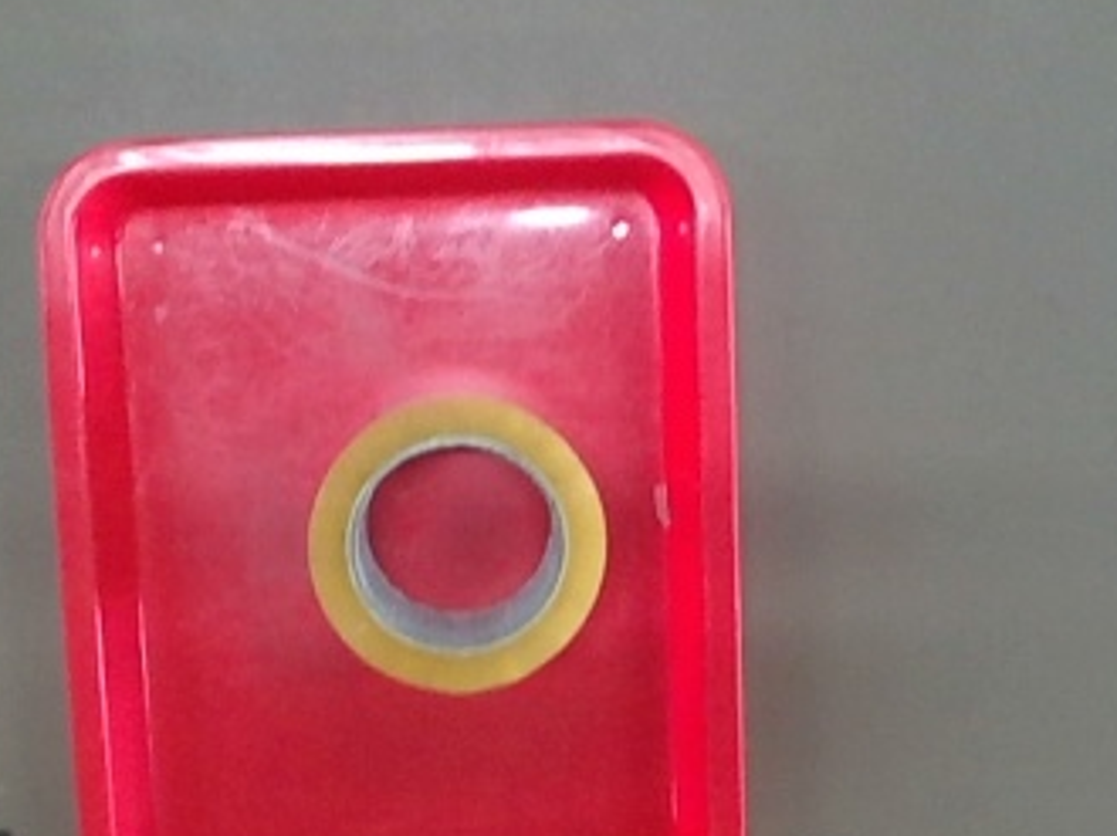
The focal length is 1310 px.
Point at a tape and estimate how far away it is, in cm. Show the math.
Pixel: (468, 665)
Endpoints: (309, 544), (604, 544)
Size in the image = 604 - 309 = 295 px
True size ~ 11.1 cm
Depth = focal length * true size / size in the image = 1310 * 11.1 / 295 = 49.3 cm
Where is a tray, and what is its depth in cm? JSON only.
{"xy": [221, 698], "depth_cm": 54.7}
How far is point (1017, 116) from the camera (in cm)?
53.5
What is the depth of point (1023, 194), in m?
0.54
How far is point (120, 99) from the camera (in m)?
0.53
